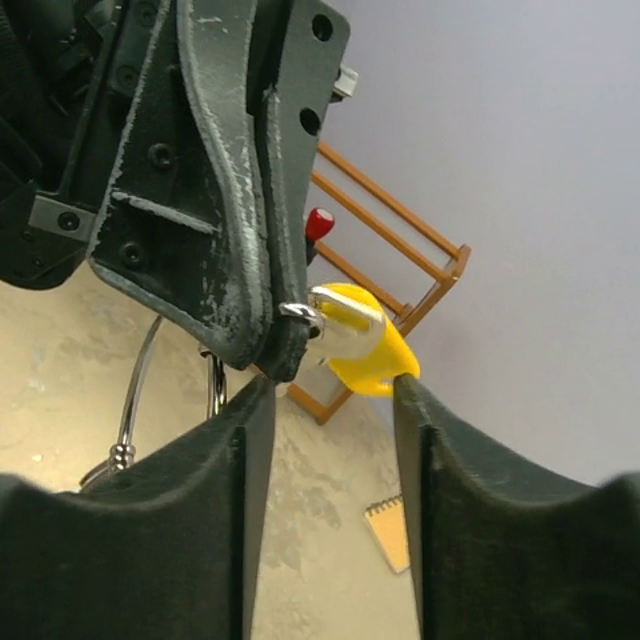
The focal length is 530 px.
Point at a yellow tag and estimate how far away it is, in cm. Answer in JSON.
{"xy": [370, 376], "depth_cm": 14.8}
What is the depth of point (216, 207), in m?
0.125
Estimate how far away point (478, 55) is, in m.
0.717
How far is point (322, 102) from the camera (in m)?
0.155
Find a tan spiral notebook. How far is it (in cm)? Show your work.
Position in the image: (384, 516)
Endpoints: (382, 501), (392, 570)
Apparent size = √((392 - 382)² + (570 - 501)²) = 70 px
Real size ≈ 8.6 cm
Distance from the camera = focal length · real size / apparent size = 530 · 8.6 / 70 = 65.1 cm
